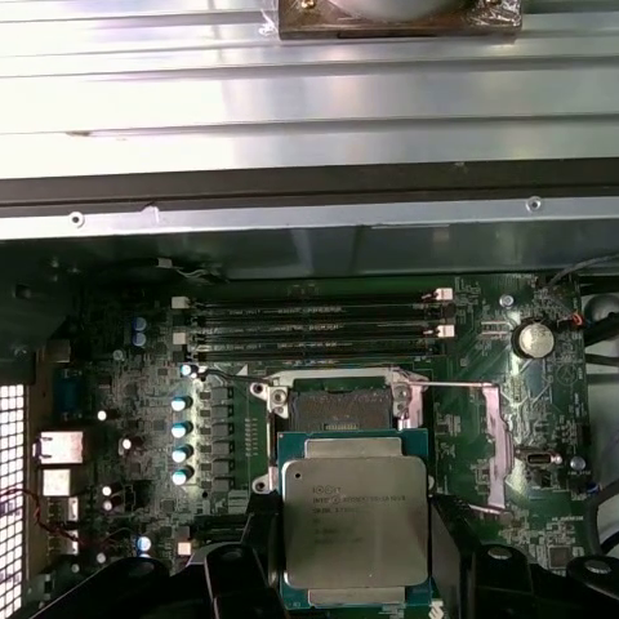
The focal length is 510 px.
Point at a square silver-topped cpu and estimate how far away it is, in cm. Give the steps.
Position in the image: (355, 512)
Edge pixels: (354, 458), (357, 587)
Size in pixels = sqrt((357 - 354)^2 + (587 - 458)^2) = 129 px
True size: about 3.7 cm
Depth = focal length * true size / size in pixels = 510 * 3.7 / 129 = 14.6 cm
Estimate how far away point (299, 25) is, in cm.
32.4
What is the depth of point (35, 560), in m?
0.263
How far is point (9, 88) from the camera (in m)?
0.332
